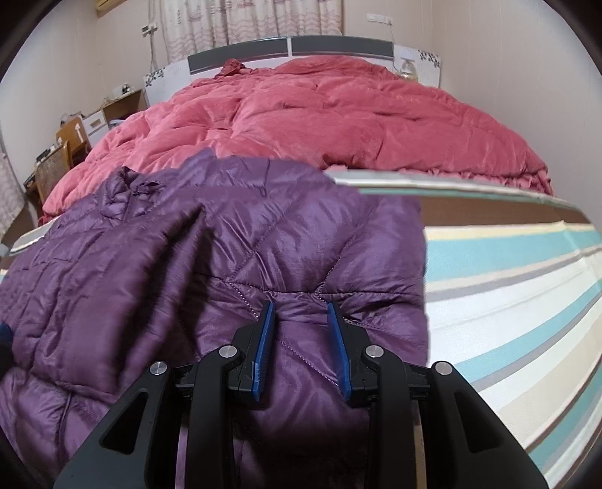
Question: Which one is farther, camera-wise: point column 197, row 237 or point column 240, row 374?
Answer: Farther: point column 197, row 237

Question: How far is it from point column 275, row 271 over to point column 186, row 109 (centimetres)?
Answer: Approximately 63.9 cm.

Question: How much is the distance from point column 307, row 302 to point column 240, row 374 (centimetres)?
Answer: Estimated: 6.2 cm.

Question: how far is point column 197, row 237 from point column 421, row 319 in real life
[centimetres]
Answer: 15.0 cm

